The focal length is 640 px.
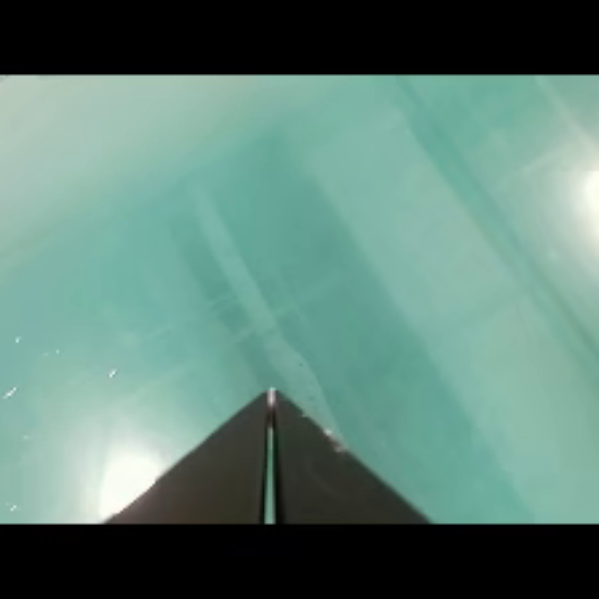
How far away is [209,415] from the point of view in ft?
1.548

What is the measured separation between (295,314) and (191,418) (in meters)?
0.110

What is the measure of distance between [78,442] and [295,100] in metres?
0.327

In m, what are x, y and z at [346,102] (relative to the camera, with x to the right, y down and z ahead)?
(0.057, -0.176, 0.545)

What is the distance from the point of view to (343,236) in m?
0.511

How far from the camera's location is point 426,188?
523mm

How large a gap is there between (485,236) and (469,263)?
2.7 centimetres

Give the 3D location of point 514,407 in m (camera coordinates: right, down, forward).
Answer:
(0.173, 0.072, 0.471)

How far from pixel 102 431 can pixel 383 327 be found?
222mm

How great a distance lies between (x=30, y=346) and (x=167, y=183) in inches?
6.56

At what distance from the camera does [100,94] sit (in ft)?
1.778

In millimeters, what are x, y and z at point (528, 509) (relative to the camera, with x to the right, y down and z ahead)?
(175, 140, 451)

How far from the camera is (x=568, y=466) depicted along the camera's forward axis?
459mm

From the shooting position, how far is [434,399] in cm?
47.3

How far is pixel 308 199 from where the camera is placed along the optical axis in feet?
1.706

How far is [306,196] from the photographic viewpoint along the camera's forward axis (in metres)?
0.520

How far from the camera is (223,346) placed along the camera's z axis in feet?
1.594

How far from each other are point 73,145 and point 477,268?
1.120 feet
